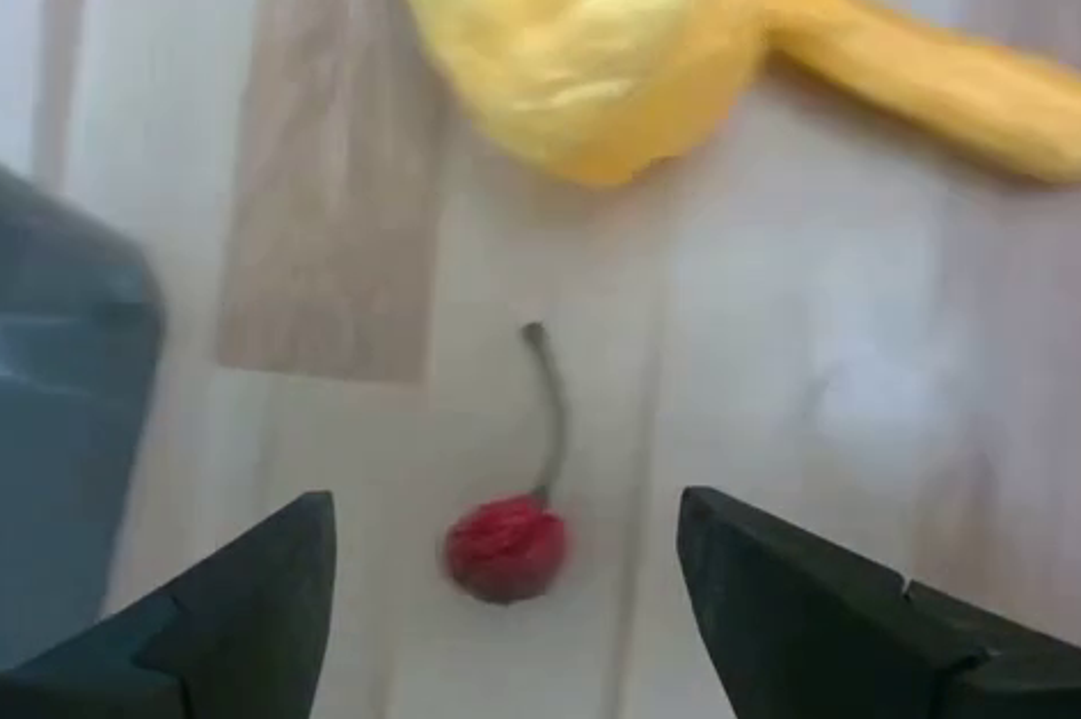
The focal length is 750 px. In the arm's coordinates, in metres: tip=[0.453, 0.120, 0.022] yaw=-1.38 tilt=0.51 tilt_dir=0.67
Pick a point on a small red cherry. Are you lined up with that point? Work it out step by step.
Small red cherry: pixel (505, 541)
Where the gripper would land: (528, 505)
Offset right in the picture: about -0.003 m
Offset up in the picture: about -0.006 m
Picture right, in the arm's axes = (cos(yaw), sin(yaw)) = (cos(-1.38), sin(-1.38)) = (0.190, -0.982)
Picture up, in the arm's axes = (-sin(yaw), cos(yaw)) = (0.982, 0.190)
Move = offset right * picture right + offset up * picture up = -0.003 * (0.190, -0.982) + (-0.006) * (0.982, 0.190) = (-0.006, 0.002) m
Goal = tip + move = (0.453, 0.120) + (-0.006, 0.002) = (0.447, 0.122) m
Length of the move = sqrt((-0.006)^2 + 0.002^2) = 0.006 m
Lined up (within 0.02 m)? 0.006 < 0.02, so yes
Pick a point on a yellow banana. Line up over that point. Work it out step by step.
Yellow banana: pixel (951, 88)
Where the gripper would land: (528, 505)
Offset right in the picture: about 0.068 m
Offset up in the picture: about 0.066 m
Picture right, in the arm's axes = (cos(yaw), sin(yaw)) = (cos(-1.38), sin(-1.38)) = (0.190, -0.982)
Picture up, in the arm's axes = (-sin(yaw), cos(yaw)) = (0.982, 0.190)
Move = offset right * picture right + offset up * picture up = 0.068 * (0.190, -0.982) + 0.066 * (0.982, 0.190) = (0.078, -0.054) m
Goal = tip + move = (0.453, 0.120) + (0.078, -0.054) = (0.531, 0.066) m
Length of the move = sqrt(0.078^2 + (-0.054)^2) = 0.095 m
Lined up already (within 0.02 m)? 0.095 >= 0.02, so no
